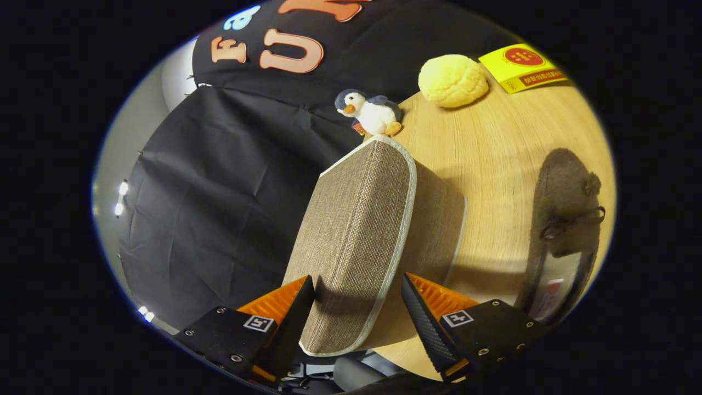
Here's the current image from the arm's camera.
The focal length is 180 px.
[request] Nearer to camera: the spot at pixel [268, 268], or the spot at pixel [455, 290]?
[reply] the spot at pixel [455, 290]
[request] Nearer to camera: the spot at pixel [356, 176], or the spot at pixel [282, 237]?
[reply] the spot at pixel [356, 176]
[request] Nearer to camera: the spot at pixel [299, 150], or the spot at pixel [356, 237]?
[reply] the spot at pixel [356, 237]
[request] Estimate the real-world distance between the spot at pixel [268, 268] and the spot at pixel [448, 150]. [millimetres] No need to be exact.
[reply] 947 mm
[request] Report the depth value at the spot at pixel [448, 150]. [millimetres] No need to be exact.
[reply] 305 mm
